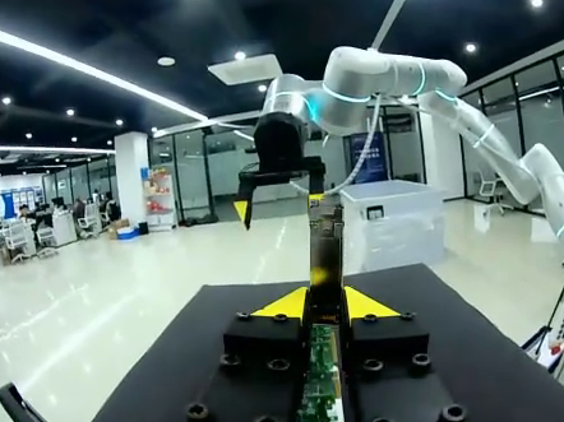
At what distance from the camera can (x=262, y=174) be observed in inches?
16.47

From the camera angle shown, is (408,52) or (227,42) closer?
(227,42)

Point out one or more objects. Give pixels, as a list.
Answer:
- slim green board [320,389]

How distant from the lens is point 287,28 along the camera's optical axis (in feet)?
8.573

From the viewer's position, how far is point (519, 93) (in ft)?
9.131

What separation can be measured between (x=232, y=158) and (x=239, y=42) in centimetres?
348.5

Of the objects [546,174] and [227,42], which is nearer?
[546,174]

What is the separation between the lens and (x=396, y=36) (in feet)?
8.765

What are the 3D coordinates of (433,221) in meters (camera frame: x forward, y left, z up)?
(2.337, -1.468, -0.122)

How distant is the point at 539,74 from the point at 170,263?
6.232m

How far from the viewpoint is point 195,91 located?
4.179m

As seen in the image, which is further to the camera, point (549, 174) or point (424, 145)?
point (424, 145)

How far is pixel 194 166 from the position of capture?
6.227 meters

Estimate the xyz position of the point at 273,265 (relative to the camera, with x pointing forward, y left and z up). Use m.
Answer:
(3.205, 0.112, -0.659)

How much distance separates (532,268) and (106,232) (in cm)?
832.1

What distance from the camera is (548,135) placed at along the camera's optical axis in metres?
2.420

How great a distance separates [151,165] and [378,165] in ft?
17.830

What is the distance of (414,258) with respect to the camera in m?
2.393
